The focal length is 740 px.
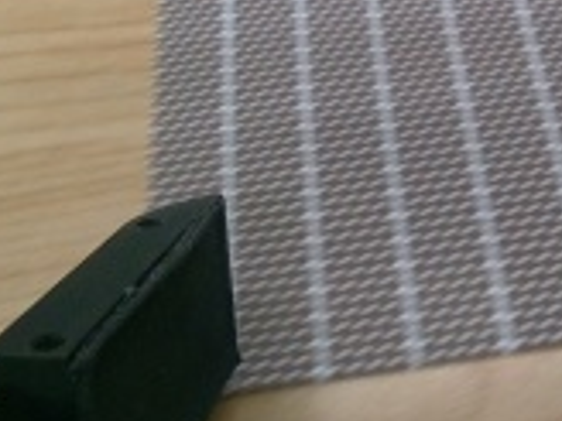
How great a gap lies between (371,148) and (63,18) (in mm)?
65

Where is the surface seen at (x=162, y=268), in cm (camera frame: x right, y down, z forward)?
(-1.1, 0.6, 8.0)

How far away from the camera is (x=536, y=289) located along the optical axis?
0.102 metres

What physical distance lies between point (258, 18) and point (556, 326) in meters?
0.075

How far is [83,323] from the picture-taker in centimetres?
7.1

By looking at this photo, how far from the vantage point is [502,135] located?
0.374 ft

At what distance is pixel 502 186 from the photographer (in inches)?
4.34

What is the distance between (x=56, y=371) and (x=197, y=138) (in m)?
0.067

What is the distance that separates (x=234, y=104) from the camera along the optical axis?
0.129 metres

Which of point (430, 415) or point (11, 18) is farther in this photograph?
point (11, 18)

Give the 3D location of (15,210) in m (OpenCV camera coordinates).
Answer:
(-0.041, 0.000, 0.130)

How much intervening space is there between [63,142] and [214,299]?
0.186 ft

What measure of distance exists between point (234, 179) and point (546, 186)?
0.049 m

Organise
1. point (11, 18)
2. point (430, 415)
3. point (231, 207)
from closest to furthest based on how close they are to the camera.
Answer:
point (430, 415) < point (231, 207) < point (11, 18)

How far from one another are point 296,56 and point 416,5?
0.076ft

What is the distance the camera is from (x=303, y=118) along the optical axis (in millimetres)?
124

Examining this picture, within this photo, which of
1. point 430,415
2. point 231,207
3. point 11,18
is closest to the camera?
point 430,415

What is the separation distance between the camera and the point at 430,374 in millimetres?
101

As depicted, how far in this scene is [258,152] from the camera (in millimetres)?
123

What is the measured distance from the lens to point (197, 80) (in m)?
0.133

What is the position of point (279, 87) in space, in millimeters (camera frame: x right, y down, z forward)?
(0, -21, 128)

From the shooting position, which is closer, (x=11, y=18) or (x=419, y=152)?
(x=419, y=152)

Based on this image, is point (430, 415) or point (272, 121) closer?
point (430, 415)
